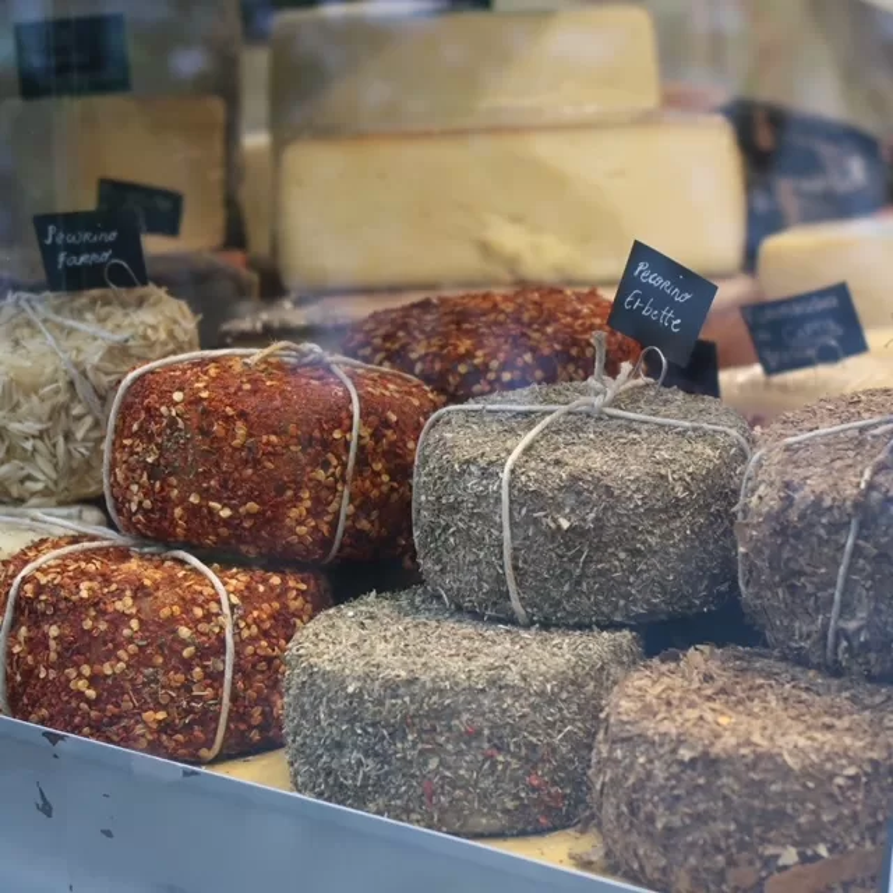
Which one is deeper in the image, the chalkboard price tag at pixel <805, 329> or the large yellow cheese block at pixel <511, 204>?
The large yellow cheese block.
Estimate the actual length of the large yellow cheese block at pixel <511, 204>. Answer in metres.
0.33m.
